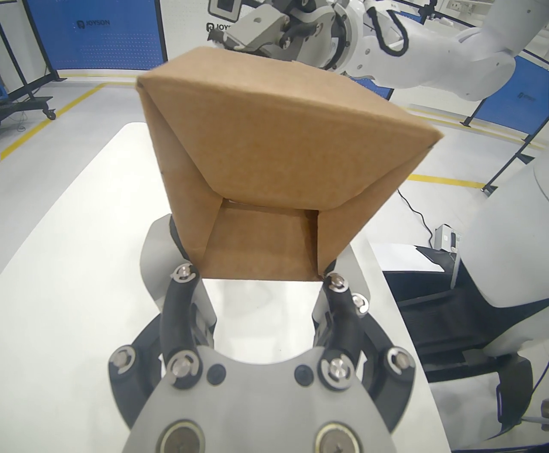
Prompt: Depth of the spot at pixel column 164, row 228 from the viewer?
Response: 10.9 cm.

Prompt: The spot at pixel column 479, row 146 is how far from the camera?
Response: 241.0 cm.

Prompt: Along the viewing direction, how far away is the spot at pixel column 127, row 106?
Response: 205.1 cm.

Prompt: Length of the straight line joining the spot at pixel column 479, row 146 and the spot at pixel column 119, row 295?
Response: 384.1 cm.

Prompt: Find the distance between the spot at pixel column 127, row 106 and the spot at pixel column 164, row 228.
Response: 270.1 cm.

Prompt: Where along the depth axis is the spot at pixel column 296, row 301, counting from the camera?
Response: 29.9 cm.

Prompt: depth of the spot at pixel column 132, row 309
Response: 26.0 cm.

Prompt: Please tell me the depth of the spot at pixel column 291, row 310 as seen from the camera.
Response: 29.0 cm.

